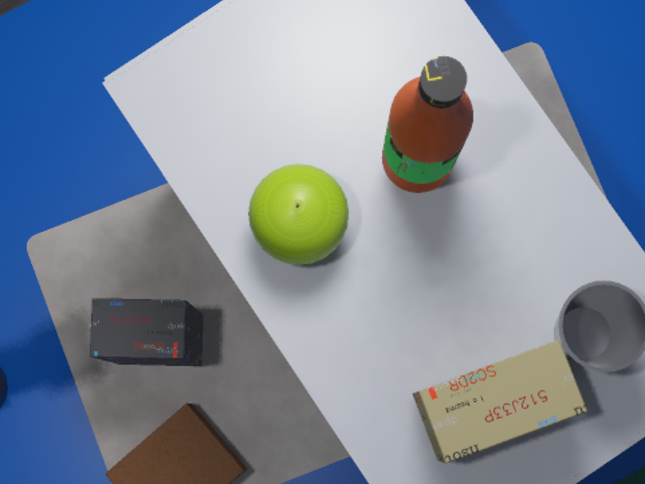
<question>How long would a straight line from the box at pixel 146,331 to the bottle at pixel 428,126 be, in feet? Return JSON.</question>
<answer>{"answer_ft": 1.7}</answer>
<question>I want to know how far the point at 189,365 is from the camera. Answer in feet. Return JSON.</question>
<answer>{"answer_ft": 4.6}</answer>
<question>Check: the box at pixel 146,331 nearer than 9.5 ft to camera? Return JSON.</question>
<answer>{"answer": true}</answer>
<question>Could you estimate how far the point at 200,335 is from the camera, in feet? Return JSON.</question>
<answer>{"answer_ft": 4.6}</answer>
<question>Camera-to-bottle at pixel 428,126 range, in feet? Return JSON.</question>
<answer>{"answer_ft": 2.7}</answer>
<question>Which one is closer to the lens, the point at 187,469 or the point at 495,196, in this image? Return JSON.</question>
<answer>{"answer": "point at 495,196"}</answer>
